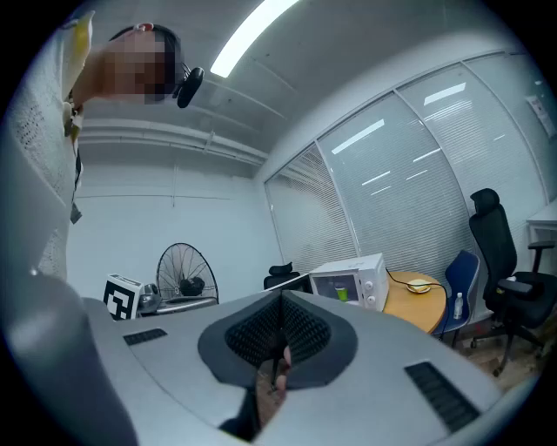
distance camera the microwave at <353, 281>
679 mm.
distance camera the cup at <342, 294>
717 mm.
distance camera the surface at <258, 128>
2457 mm.
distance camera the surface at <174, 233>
1439 mm.
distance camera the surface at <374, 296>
522 mm.
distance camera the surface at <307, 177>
1732 mm.
